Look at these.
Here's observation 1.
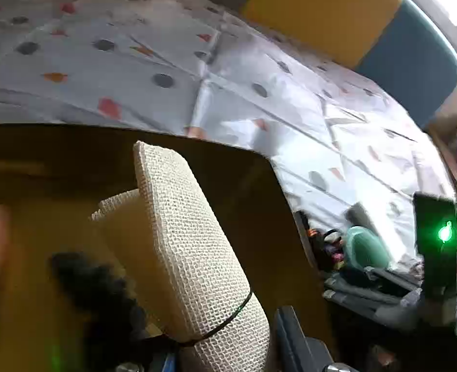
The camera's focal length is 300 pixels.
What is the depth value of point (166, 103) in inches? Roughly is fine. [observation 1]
Approximately 12 inches
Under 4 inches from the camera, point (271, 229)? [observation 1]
No
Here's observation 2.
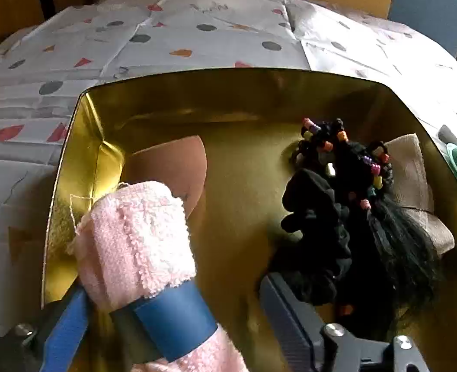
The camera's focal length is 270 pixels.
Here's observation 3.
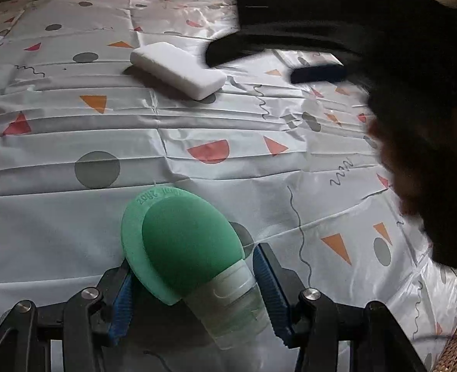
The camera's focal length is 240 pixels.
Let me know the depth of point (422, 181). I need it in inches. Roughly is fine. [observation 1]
Approximately 22 inches
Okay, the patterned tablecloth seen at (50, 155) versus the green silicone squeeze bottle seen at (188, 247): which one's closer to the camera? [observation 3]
The green silicone squeeze bottle
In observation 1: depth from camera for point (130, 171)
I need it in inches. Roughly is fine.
Approximately 9 inches
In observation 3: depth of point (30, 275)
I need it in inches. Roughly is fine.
Approximately 3 inches
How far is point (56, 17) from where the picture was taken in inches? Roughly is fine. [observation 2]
Approximately 15 inches
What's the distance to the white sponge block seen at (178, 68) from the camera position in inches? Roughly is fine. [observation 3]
Approximately 8 inches
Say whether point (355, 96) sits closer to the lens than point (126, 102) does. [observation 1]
No
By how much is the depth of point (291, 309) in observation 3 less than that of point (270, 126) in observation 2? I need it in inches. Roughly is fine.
6 inches
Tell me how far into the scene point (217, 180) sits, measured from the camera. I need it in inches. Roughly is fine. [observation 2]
Approximately 7 inches
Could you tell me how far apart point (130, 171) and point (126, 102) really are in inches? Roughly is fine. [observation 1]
Approximately 4 inches
